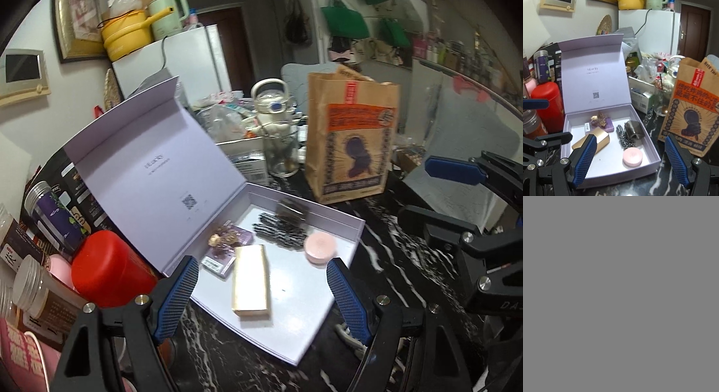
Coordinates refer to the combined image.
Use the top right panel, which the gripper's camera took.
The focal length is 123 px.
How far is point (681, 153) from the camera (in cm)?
8.8
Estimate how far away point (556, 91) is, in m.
0.318
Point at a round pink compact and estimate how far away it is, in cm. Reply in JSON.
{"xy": [632, 156], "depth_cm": 28.5}
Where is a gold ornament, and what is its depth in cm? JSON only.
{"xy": [603, 123], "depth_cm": 36.5}
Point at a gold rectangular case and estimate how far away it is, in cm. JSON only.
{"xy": [601, 138], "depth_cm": 30.9}
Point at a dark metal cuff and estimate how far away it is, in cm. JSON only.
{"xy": [634, 129], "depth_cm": 31.0}
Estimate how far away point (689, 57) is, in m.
3.350
